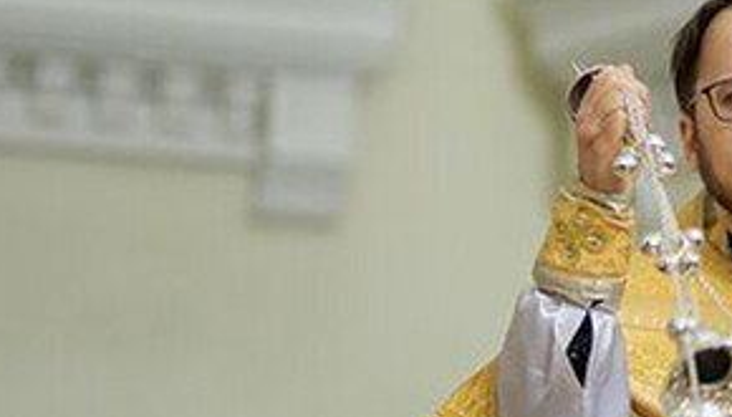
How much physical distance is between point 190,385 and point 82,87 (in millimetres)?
700

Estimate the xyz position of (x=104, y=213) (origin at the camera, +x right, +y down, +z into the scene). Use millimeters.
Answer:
(-574, 11, 14310)

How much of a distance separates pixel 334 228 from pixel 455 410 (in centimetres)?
666

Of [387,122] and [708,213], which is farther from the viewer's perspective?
[387,122]

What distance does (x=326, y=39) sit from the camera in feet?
47.0

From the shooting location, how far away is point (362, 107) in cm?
1473

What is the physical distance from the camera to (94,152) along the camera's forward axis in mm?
14281

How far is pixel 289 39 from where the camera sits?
46.9 feet

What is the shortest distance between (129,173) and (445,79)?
96 centimetres

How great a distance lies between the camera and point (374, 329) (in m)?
14.6

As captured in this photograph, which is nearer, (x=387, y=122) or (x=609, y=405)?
(x=609, y=405)

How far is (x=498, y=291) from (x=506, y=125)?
0.43m

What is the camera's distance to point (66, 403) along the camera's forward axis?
14.1 meters

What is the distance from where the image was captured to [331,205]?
47.7 ft

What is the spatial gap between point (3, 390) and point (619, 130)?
270 inches

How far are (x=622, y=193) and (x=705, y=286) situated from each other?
644 mm

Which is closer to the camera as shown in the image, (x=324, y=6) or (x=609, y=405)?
(x=609, y=405)

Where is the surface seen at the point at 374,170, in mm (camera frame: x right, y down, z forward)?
(20, -86, 14756)

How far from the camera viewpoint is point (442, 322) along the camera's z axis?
14.7 metres

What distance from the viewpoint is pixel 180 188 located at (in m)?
14.4

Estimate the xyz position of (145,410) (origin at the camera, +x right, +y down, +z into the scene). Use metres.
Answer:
(-0.48, 0.44, 14.27)
